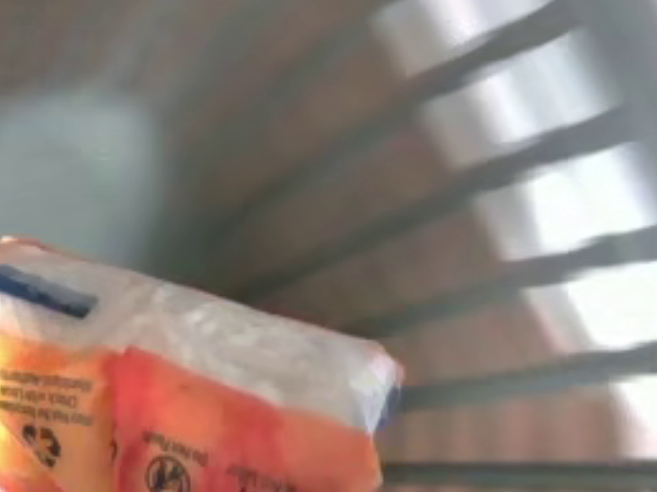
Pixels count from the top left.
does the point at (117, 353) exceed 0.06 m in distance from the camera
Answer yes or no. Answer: Yes
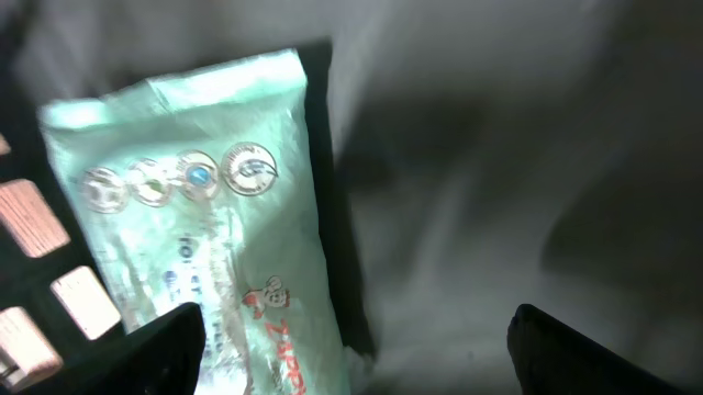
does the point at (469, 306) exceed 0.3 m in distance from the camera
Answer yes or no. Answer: No
